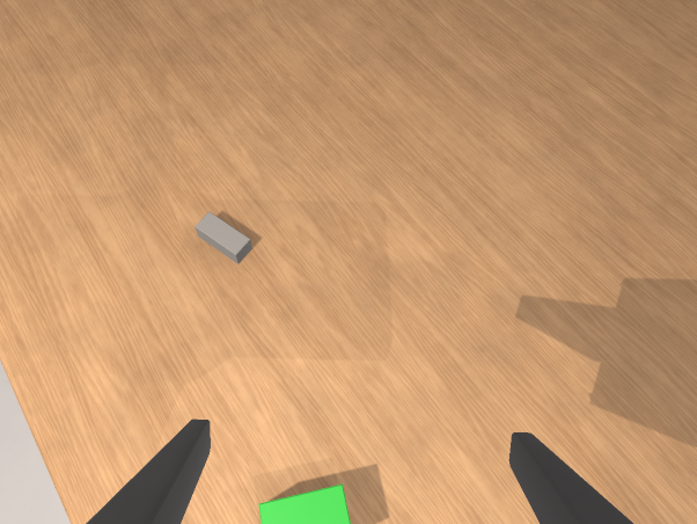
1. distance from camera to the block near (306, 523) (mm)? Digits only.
376
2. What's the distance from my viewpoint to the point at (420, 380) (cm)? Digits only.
49.2
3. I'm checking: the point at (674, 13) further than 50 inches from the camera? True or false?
false
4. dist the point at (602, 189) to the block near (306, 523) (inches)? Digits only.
20.3
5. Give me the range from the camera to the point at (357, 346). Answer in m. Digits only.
0.502
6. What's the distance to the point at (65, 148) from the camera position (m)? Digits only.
0.578
